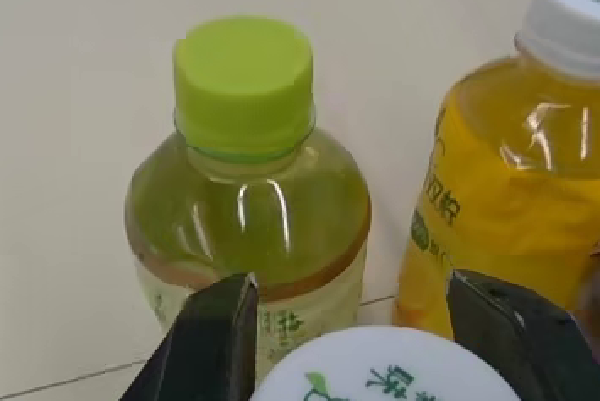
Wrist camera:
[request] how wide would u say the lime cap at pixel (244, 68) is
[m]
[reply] 0.028 m
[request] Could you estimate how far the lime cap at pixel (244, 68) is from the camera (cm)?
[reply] 13.6 cm
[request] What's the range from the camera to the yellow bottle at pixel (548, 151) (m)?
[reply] 0.168 m
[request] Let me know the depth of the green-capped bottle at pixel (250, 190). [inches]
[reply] 5.9 in
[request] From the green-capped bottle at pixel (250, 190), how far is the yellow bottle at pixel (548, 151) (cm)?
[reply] 7.7 cm
